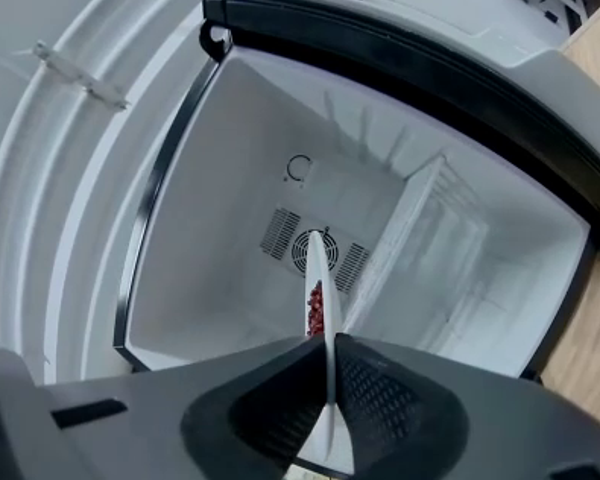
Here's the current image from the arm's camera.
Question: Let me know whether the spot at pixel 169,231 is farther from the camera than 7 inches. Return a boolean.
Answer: true

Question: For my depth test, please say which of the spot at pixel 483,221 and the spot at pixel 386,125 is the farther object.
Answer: the spot at pixel 483,221

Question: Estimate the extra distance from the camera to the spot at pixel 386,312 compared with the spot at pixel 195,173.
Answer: roughly 5.5 inches

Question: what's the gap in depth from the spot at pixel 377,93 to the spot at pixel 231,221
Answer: roughly 8.0 inches

